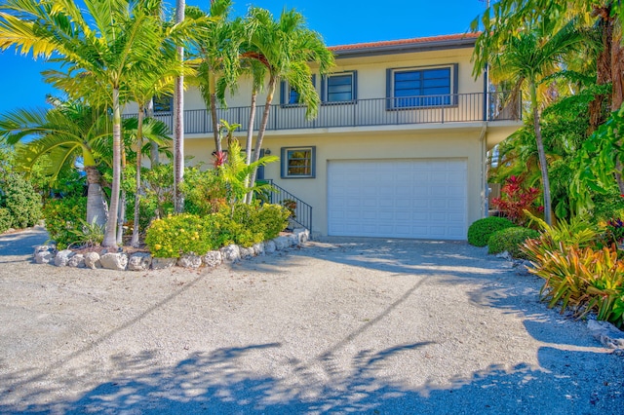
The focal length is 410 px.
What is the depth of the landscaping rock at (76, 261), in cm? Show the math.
Edges: (67, 263), (85, 263)
Physical span ≈ 33.7 cm
Span in pixels = 85 − 67 = 18 px
Distance = focal length × physical span / span in pixels = 410 × 33.7 / 18 = 767.6 cm
